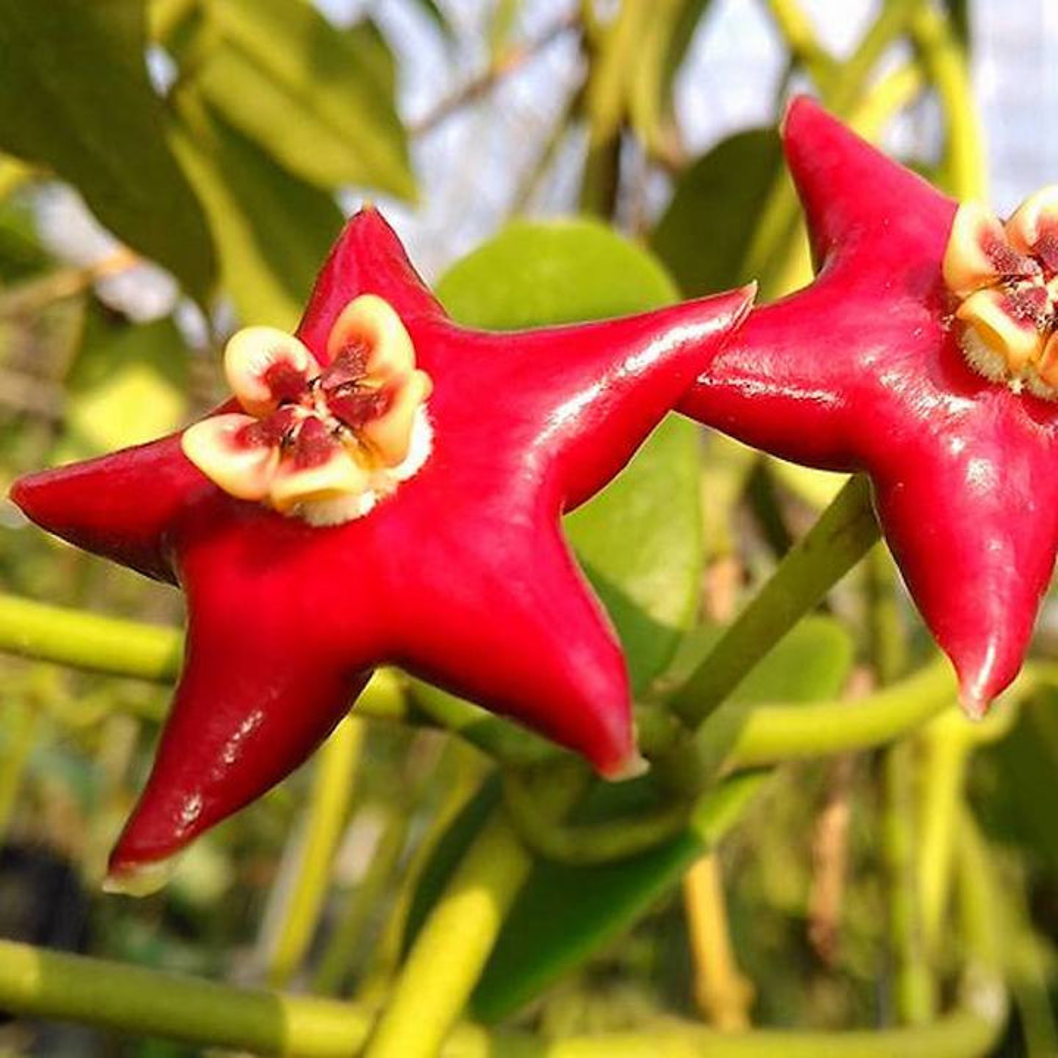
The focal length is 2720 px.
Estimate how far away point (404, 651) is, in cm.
12.3
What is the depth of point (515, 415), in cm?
12.6
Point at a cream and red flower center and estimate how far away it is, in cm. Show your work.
Position in the image: (321, 418)
Opposite edges: (206, 473), (420, 371)
Span in the image = √((420 - 206)² + (473 - 371)²) = 237 px
Real span ≈ 1.1 cm
Depth = focal length · real span / span in the image = 2720 · 1.1 / 237 = 12.6 cm
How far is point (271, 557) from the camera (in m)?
0.126
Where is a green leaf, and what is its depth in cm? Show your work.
Position in the image: (659, 476)
Opposite edges: (535, 225), (676, 644)
Span in the image = √((676 - 535)² + (644 - 225)²) = 442 px
Real span ≈ 2.8 cm
Depth = focal length · real span / span in the image = 2720 · 2.8 / 442 = 17.2 cm
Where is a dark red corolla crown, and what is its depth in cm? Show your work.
Position in the image: (400, 557)
Opposite edges: (112, 857), (747, 304)
Span in the image = √((747 - 112)² + (857 - 304)²) = 842 px
Real span ≈ 3.9 cm
Depth = focal length · real span / span in the image = 2720 · 3.9 / 842 = 12.6 cm
